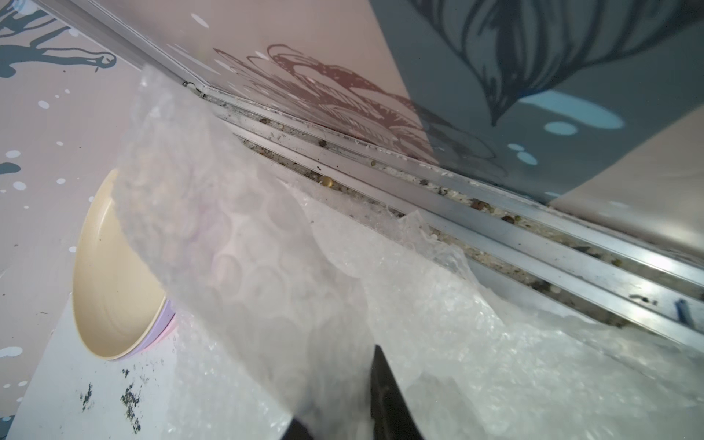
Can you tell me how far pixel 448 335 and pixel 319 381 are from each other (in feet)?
0.378

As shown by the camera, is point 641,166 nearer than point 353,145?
Yes

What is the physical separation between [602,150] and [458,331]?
115mm

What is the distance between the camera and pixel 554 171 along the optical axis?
126mm

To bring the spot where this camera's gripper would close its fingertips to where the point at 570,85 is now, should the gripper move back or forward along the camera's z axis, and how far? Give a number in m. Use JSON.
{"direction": "back", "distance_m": 0.024}

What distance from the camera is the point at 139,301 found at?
0.879 ft

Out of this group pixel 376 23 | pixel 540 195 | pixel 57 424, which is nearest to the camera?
pixel 376 23

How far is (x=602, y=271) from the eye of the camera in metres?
0.157

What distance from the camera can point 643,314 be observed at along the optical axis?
0.464ft

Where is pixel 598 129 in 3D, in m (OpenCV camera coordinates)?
(0.085, -0.028, 0.084)

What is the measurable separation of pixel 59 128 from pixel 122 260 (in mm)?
204

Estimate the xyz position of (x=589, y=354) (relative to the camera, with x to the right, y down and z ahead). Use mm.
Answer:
(129, 69, 133)

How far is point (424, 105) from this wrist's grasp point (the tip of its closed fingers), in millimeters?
113

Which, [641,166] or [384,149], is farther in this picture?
[384,149]

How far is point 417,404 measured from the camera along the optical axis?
0.156m

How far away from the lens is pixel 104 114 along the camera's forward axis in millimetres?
356

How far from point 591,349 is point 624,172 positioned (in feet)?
0.301

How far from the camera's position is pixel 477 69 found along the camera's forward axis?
0.082 meters

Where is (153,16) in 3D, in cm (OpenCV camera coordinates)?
(-15.7, -15.0, 19.7)

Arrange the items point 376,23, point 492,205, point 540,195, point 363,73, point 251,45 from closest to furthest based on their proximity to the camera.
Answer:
point 376,23 → point 363,73 → point 251,45 → point 540,195 → point 492,205

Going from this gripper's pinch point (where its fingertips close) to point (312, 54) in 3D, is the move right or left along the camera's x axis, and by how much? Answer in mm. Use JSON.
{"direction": "left", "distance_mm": 19}

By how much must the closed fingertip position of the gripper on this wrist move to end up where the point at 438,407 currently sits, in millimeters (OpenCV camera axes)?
(54, 58, 57)

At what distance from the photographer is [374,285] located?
0.186 metres

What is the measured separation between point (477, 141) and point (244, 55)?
162mm

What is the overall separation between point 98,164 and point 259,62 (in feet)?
1.226

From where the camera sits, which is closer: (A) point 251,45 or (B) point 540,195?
(A) point 251,45

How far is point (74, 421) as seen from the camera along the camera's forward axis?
12.05 inches
